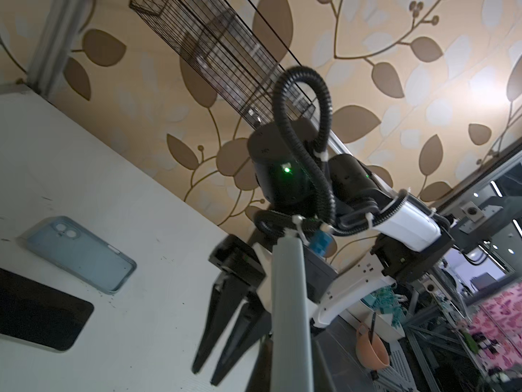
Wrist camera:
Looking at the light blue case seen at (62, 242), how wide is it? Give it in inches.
I'd say 2.9 inches.
